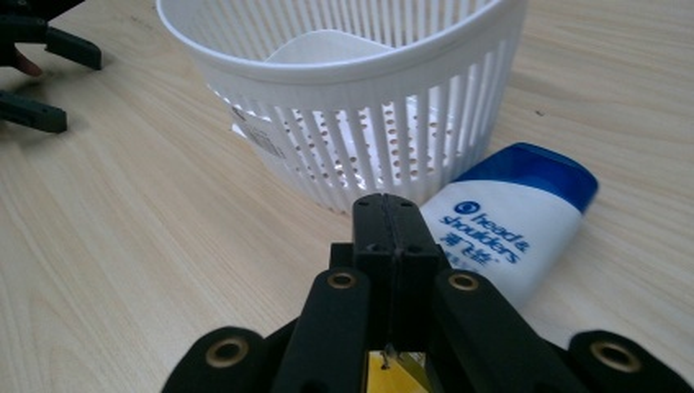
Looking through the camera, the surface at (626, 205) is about 168 mm away.
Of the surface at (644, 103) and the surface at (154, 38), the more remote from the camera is the surface at (154, 38).
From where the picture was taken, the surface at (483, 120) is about 156 mm away.
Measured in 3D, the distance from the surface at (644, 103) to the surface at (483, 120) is 115 mm.
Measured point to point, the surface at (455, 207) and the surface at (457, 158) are 26 mm apart.
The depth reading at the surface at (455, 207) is 149 mm.
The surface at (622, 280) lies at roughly 151 mm from the camera.
